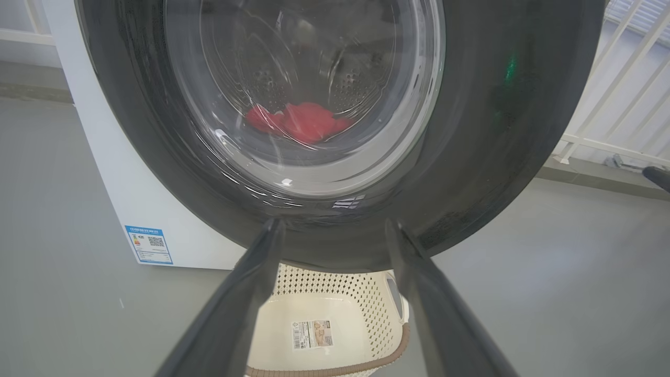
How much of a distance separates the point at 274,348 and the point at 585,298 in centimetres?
88.2

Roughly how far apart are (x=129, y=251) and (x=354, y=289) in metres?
0.529

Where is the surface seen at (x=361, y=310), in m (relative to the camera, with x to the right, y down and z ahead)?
(0.064, 0.285, 0.559)

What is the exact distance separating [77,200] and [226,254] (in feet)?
1.572

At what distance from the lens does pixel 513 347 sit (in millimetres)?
566

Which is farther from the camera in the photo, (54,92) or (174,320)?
(54,92)

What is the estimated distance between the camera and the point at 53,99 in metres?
0.881

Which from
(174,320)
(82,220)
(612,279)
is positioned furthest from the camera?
(612,279)

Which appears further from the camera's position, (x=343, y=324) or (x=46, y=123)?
(x=46, y=123)

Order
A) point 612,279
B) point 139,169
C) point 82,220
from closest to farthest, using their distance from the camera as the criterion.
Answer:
point 139,169 < point 82,220 < point 612,279

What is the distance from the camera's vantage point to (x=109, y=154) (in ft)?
1.229

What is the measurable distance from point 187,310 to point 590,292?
1095 mm

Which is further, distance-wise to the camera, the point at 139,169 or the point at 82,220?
the point at 82,220

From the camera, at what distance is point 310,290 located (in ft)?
1.880

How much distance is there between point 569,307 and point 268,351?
80.5 centimetres

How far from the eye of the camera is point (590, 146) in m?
1.161

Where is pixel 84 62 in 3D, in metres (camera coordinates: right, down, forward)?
(-0.299, -0.143, 0.295)

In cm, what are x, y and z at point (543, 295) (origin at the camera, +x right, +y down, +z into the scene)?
(59.3, 32.3, 69.5)

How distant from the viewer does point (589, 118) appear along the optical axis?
1.085m

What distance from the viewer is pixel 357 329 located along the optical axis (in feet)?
1.743

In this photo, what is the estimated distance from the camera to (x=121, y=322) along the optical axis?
470 millimetres

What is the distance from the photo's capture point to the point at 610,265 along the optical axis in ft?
2.735

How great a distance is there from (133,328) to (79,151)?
2.162 ft
